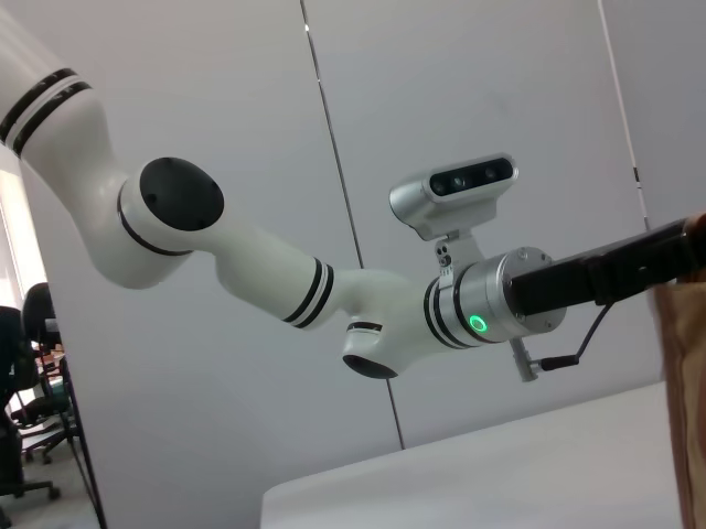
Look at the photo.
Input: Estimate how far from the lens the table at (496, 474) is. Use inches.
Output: 28.2
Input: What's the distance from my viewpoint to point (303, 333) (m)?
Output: 0.887
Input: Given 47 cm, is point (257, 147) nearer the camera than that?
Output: No
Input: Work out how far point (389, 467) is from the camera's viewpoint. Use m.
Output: 0.811
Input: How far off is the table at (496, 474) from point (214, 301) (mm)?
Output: 412
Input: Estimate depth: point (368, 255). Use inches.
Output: 35.0
